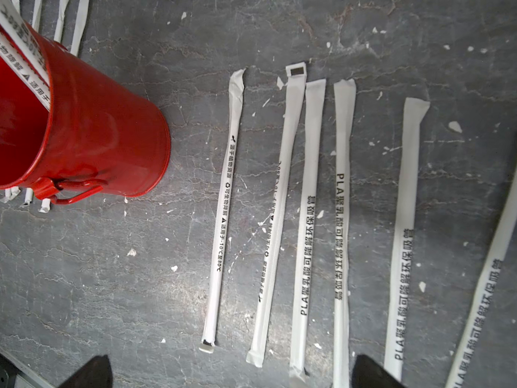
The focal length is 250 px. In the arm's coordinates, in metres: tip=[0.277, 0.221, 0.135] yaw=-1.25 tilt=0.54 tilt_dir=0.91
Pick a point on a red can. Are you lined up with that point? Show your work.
Red can: pixel (95, 145)
Where the gripper would land: (283, 284)
Error right in the picture ~ -0.111 m
Error up in the picture ~ 0.097 m
Picture right, in the arm's axes = (cos(yaw), sin(yaw)) = (cos(-1.25), sin(-1.25)) = (0.315, -0.949)
Picture up, in the arm's axes = (-sin(yaw), cos(yaw)) = (0.949, 0.315)
Move = error right * picture right + error up * picture up = -0.111 * (0.315, -0.949) + 0.097 * (0.949, 0.315) = (0.057, 0.136) m
Target = tip + move = (0.277, 0.221) + (0.057, 0.136) = (0.334, 0.357) m
Length of the move = sqrt(0.057**2 + 0.136**2) = 0.147 m
Lined up (within 0.02 m)? 0.147 >= 0.02, so no
